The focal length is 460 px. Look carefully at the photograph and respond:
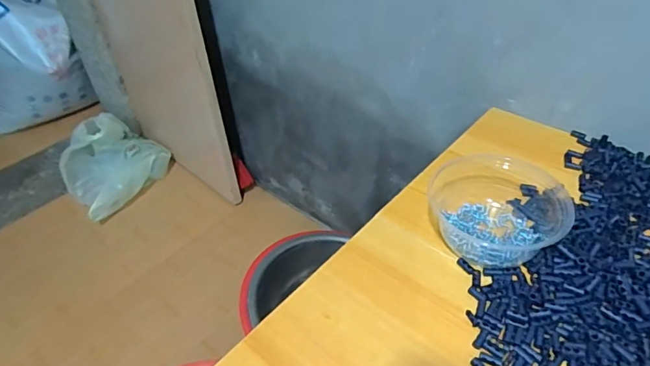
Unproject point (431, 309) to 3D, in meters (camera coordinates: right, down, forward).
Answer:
(0.100, 0.119, 0.428)

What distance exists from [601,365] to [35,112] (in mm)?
1674

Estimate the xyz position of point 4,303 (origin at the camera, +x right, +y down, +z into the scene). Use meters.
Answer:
(-0.695, 0.261, 0.993)

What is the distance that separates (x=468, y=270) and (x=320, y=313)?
0.501ft

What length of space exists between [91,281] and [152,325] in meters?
0.212

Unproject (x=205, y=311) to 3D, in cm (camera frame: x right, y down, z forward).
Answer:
(-26.2, 28.2, 100.8)

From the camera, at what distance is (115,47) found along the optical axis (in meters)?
1.318

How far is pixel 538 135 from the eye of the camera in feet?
2.026

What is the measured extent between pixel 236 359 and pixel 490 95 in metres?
0.517

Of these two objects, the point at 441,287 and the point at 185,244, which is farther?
the point at 185,244

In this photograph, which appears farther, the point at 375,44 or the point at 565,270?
the point at 375,44

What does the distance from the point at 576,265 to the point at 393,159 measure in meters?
0.476

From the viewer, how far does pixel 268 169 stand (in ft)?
4.025

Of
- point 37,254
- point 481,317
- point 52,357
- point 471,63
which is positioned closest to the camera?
point 481,317

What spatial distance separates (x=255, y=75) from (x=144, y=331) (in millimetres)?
612

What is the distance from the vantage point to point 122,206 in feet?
4.116

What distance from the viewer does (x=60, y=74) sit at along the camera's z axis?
1.434 m

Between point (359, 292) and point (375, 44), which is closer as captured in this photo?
point (359, 292)

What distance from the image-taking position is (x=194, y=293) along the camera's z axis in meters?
1.053

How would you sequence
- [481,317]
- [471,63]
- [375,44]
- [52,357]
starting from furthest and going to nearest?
[52,357] → [375,44] → [471,63] → [481,317]

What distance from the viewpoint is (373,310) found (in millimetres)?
429

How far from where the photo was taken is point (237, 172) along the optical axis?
4.010 feet

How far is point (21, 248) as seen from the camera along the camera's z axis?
43.98 inches
